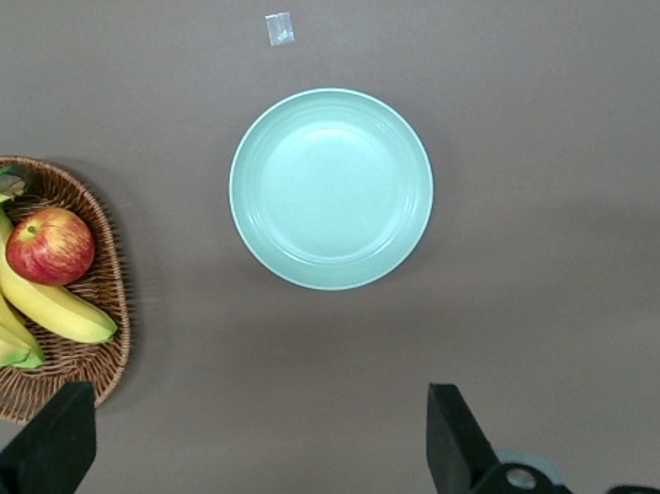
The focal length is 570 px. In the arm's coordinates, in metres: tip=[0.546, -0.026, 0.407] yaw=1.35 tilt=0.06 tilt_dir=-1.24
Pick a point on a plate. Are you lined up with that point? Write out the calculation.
Plate: pixel (330, 176)
Where the gripper would land: (309, 194)
Error right in the picture ≈ 0.021 m
Error up in the picture ≈ 0.018 m
Picture right, in the arm's axes = (cos(yaw), sin(yaw)) = (cos(1.35), sin(1.35)) = (0.219, 0.976)
Picture up, in the arm's axes = (-sin(yaw), cos(yaw)) = (-0.976, 0.219)
Move = error right * picture right + error up * picture up = 0.021 * (0.219, 0.976) + 0.018 * (-0.976, 0.219) = (-0.013, 0.024) m
Goal = tip + move = (0.546, -0.026) + (-0.013, 0.024) = (0.533, -0.002) m
Length of the move = sqrt((-0.013)^2 + 0.024^2) = 0.027 m
Lined up (within 0.02 m)? 0.027 >= 0.02, so no
